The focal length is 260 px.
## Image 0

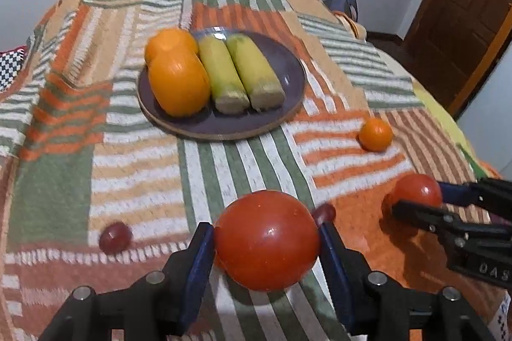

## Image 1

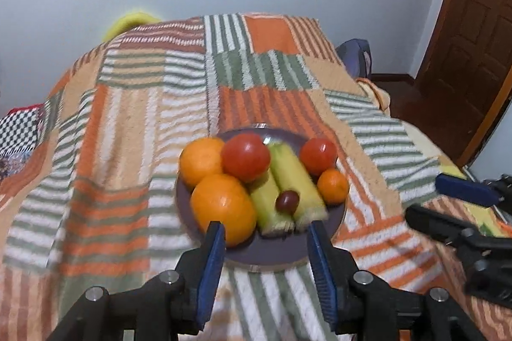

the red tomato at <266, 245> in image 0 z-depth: 10.1 centimeters.
